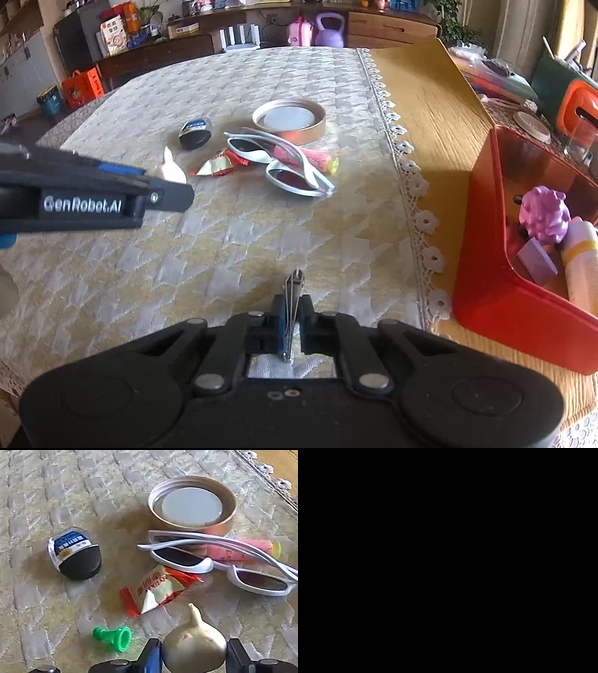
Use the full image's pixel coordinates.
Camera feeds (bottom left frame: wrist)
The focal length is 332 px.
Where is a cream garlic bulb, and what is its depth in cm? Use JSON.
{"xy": [193, 649], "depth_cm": 14.0}
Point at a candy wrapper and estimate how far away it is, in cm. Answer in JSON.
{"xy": [155, 592], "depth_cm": 23.2}
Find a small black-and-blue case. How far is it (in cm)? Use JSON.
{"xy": [75, 556], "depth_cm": 25.0}
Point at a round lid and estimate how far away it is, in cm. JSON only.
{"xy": [193, 505], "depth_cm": 29.2}
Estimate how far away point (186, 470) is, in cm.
36.7
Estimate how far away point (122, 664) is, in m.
0.105
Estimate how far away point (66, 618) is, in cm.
22.9
